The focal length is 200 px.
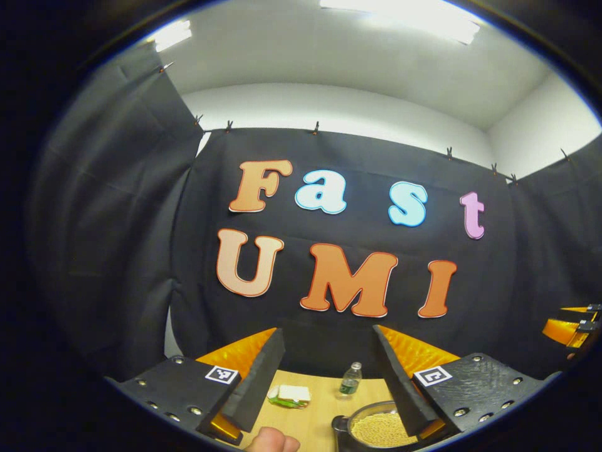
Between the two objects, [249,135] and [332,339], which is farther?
[249,135]

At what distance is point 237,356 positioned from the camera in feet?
0.31

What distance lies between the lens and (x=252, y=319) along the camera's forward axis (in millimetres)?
787

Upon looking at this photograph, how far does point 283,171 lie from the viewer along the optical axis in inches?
37.23

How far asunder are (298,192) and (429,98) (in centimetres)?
252.8

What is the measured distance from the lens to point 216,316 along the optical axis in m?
0.83

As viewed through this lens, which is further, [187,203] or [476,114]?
[476,114]

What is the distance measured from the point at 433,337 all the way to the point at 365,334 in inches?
13.18

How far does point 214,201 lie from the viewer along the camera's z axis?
99.7 centimetres

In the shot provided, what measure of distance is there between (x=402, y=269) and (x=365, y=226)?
26.6 cm

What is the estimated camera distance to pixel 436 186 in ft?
2.75

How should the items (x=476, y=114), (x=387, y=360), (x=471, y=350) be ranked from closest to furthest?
(x=387, y=360) → (x=471, y=350) → (x=476, y=114)

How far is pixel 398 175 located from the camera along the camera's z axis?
0.88m

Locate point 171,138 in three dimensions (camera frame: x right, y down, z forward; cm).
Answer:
(-75.0, -54.9, 85.4)

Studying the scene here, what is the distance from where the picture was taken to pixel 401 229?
79.4 centimetres

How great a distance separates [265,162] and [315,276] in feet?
2.23

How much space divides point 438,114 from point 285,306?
301.0 cm

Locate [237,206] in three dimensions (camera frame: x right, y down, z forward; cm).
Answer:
(-31.0, -10.4, 93.5)

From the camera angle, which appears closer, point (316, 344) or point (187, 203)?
point (316, 344)

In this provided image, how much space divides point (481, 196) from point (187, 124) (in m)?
1.79

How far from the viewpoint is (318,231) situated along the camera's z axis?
0.84 metres

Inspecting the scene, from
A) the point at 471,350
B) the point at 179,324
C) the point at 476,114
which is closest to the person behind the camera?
the point at 471,350

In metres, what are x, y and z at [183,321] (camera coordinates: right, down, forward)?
(-0.652, 0.562, 0.828)
